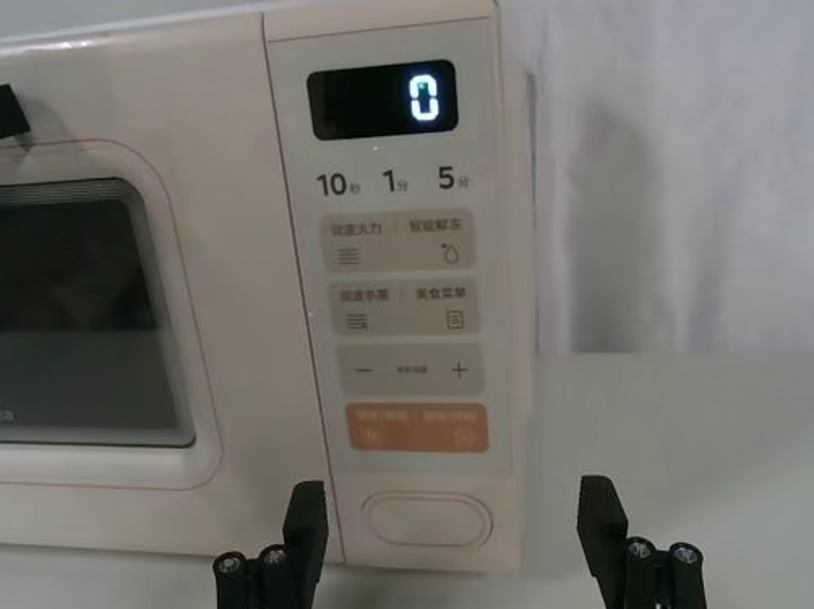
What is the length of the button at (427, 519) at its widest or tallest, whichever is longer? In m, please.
0.056 m, roughly.
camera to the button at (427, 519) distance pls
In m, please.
0.276 m, roughly.
